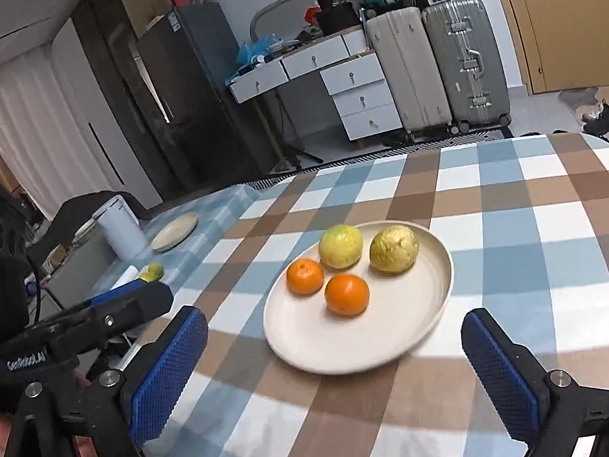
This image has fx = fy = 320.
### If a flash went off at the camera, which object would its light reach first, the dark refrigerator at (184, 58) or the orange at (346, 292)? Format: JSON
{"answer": "the orange"}

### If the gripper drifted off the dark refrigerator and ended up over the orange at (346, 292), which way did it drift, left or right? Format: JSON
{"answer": "right"}

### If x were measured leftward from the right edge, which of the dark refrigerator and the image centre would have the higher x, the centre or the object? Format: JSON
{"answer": "the object"}

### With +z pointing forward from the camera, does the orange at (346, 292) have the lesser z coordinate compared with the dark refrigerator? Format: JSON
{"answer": "yes"}

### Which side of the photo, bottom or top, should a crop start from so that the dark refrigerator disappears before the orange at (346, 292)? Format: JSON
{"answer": "top"}

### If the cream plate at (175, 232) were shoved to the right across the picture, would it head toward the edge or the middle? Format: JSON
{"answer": "the middle"}

